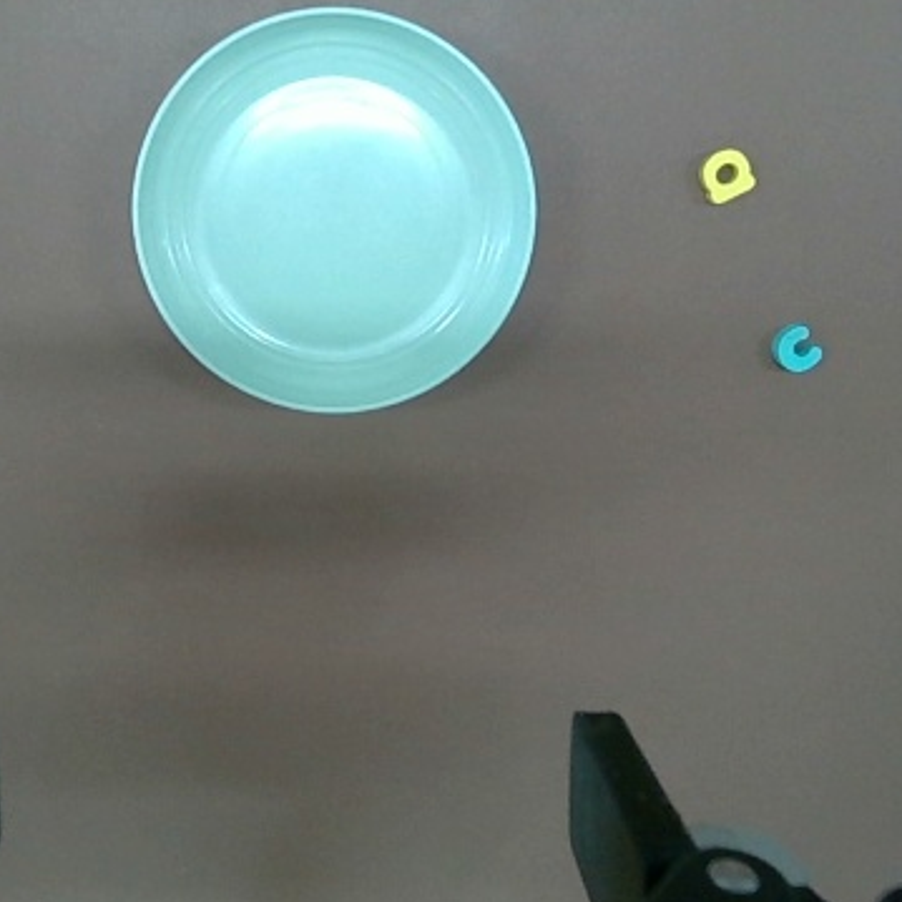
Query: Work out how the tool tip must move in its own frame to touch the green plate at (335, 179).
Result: 0.004 meters to the right, 0.127 meters up, 0.343 meters forward
